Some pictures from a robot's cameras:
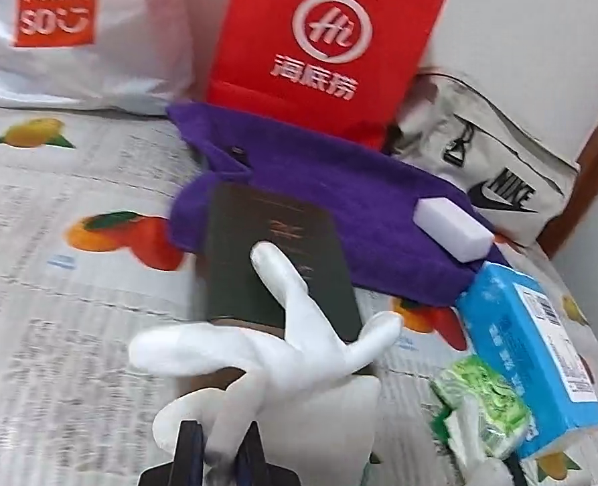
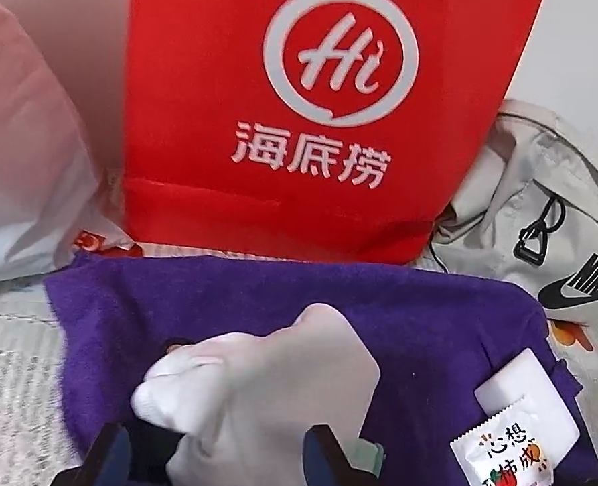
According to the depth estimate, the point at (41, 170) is 0.19 m from the camera.
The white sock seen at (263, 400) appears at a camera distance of 0.15 m.
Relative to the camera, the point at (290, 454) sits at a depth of 0.15 m.
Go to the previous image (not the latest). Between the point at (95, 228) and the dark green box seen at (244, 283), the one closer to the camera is the dark green box seen at (244, 283).
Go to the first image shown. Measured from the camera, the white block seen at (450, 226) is 0.41 m away.
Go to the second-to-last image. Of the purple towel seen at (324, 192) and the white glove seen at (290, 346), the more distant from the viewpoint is the purple towel.
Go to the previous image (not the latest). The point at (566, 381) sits 0.25 m from the camera.
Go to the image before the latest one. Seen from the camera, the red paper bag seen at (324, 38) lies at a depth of 0.43 m.
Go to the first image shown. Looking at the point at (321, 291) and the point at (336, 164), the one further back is the point at (336, 164).
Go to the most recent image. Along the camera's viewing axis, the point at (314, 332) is 0.17 m out.
